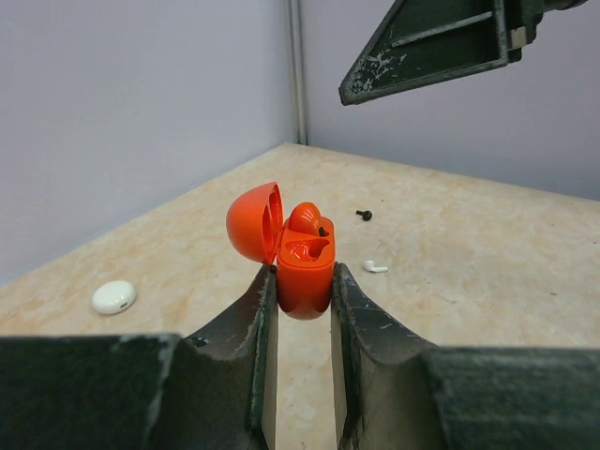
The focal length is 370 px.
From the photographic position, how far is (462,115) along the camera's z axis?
27.95 inches

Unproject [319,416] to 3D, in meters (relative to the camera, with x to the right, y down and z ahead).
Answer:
(0.013, 0.167, 0.318)

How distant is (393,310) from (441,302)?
5.9cm

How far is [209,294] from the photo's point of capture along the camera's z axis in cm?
46.1

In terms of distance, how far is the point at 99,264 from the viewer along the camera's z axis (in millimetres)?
530

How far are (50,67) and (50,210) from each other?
7.89 inches

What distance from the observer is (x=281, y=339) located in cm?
39.3

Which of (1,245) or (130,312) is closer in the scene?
(130,312)

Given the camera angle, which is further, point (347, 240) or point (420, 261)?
point (347, 240)

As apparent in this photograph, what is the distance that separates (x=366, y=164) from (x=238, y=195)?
0.280m

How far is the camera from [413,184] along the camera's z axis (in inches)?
27.09

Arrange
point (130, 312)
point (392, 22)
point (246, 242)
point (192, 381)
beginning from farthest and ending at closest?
point (130, 312) > point (392, 22) > point (246, 242) > point (192, 381)

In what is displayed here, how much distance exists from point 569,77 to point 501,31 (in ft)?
1.844

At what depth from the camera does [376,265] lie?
1.606ft

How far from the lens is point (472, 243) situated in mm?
519

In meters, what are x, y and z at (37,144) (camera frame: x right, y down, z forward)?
(-0.369, -0.111, 0.499)

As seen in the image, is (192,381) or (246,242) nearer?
(192,381)

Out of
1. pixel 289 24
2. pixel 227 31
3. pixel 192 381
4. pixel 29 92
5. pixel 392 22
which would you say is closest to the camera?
pixel 192 381

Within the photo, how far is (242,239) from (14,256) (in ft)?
1.828

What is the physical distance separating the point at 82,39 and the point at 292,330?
19.30 inches

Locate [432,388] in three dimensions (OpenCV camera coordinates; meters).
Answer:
(0.012, 0.015, 0.034)

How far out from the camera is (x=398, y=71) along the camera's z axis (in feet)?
0.617

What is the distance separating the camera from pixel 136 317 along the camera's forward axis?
0.435 meters
